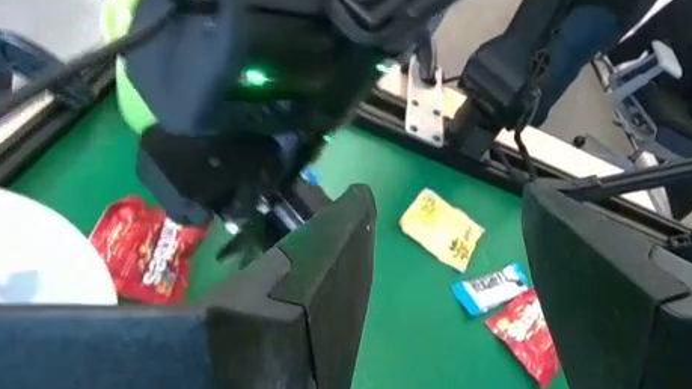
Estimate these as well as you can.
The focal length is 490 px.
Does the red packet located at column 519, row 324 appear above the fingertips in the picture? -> No.
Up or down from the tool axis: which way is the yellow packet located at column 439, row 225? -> Go down.
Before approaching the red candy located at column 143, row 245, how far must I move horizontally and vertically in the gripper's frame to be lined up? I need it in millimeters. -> It's 199 mm left and 143 mm down in the gripper's frame.
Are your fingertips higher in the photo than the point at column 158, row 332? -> Yes.
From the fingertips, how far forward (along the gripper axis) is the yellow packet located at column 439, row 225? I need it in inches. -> 13.2 in.
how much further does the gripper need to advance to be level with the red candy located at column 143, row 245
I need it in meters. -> 0.196 m along the approach axis.
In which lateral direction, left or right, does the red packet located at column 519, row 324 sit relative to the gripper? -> I'd say right.
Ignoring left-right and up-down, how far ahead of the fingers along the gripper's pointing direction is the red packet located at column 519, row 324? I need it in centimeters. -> Approx. 25.6 cm.
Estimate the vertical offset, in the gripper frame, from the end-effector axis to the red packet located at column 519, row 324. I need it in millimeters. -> Shift 267 mm down.
